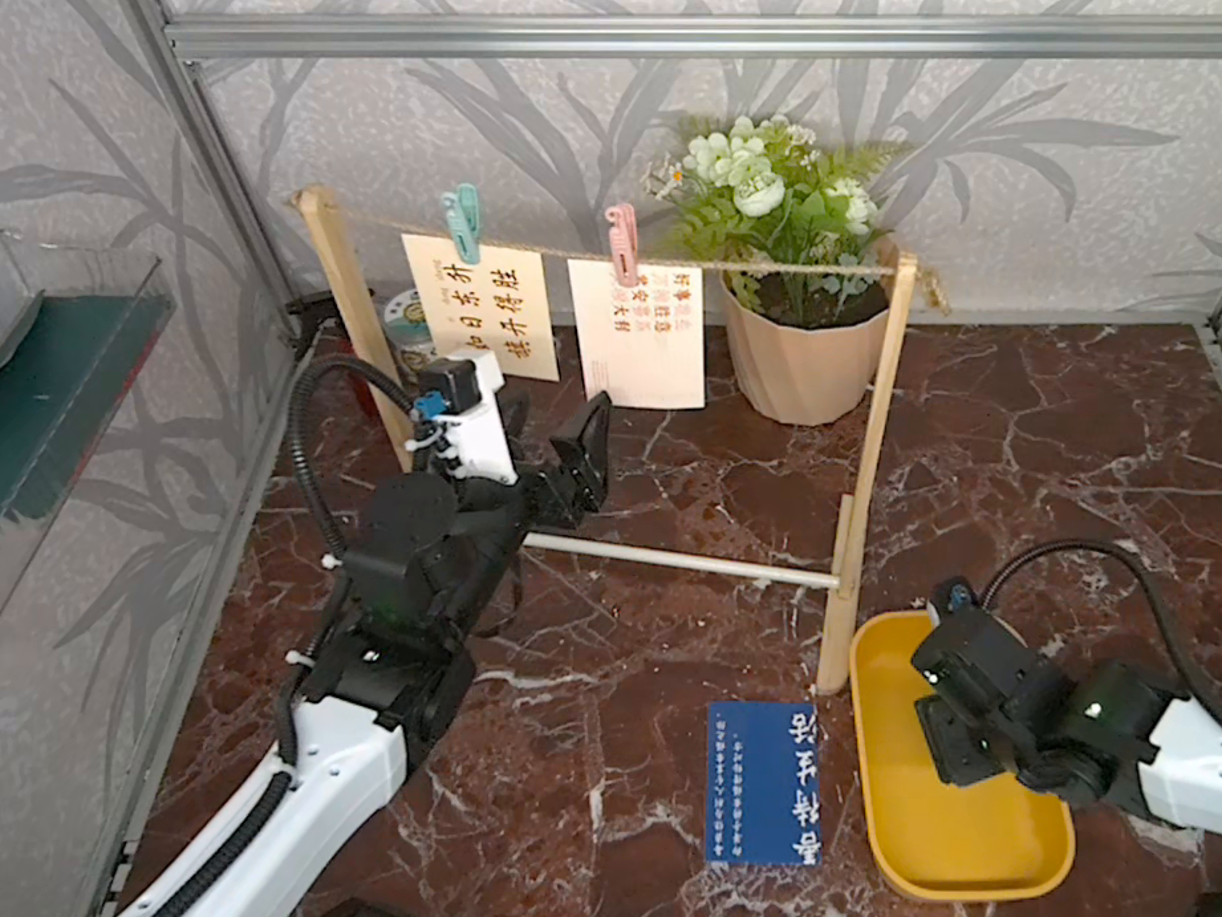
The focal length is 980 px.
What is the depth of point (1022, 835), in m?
0.84
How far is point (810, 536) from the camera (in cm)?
102.7
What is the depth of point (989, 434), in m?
1.11
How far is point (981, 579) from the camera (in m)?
1.00
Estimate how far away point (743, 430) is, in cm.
112.8
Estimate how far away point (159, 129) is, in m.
0.99
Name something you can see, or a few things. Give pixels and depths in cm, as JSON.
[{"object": "blue postcard white text", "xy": [763, 759], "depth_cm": 87.9}, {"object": "pink clothespin", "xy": [625, 234], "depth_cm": 63.6}, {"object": "green clothespin", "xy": [465, 215], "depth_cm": 64.9}]
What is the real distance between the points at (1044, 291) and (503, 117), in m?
0.70
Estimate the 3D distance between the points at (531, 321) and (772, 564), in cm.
40.7
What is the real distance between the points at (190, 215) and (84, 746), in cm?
53.3
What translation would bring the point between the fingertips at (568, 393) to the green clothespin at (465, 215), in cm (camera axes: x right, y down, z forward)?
-5.4, -11.7, -9.9
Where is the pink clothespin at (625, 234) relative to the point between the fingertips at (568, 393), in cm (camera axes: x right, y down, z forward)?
5.4, -10.2, -11.2
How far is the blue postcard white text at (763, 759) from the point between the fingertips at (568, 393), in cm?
38.6
